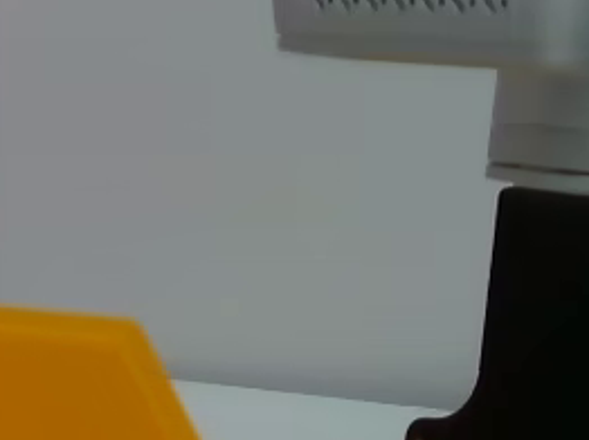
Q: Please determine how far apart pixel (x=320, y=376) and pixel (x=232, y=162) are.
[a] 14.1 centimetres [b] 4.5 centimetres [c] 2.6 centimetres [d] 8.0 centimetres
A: [a]
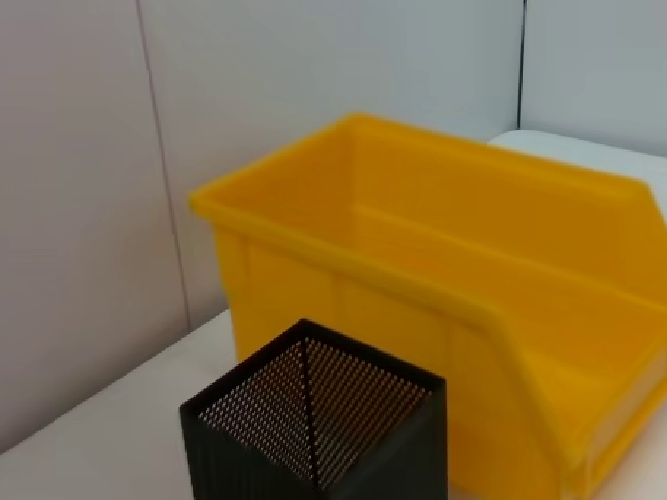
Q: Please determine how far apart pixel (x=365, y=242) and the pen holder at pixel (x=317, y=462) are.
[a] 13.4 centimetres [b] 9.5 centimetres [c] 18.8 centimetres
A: [c]
